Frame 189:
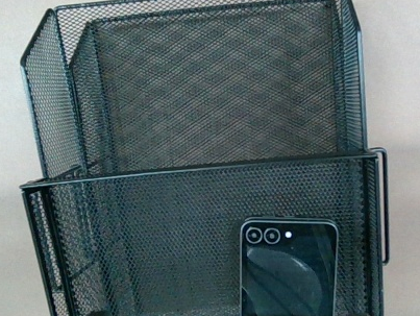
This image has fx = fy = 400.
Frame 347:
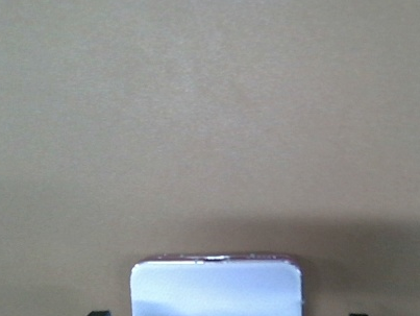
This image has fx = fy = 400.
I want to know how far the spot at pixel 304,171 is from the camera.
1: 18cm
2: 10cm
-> 1
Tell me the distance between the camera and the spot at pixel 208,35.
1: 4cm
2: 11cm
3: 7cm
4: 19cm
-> 4
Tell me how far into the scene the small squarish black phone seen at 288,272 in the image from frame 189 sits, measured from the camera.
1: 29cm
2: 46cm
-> 1
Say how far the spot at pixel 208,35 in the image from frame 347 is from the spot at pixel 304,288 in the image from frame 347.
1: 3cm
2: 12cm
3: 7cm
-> 2
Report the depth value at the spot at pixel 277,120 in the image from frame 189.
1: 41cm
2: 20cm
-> 1
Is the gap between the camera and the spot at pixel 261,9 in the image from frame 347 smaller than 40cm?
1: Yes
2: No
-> 1
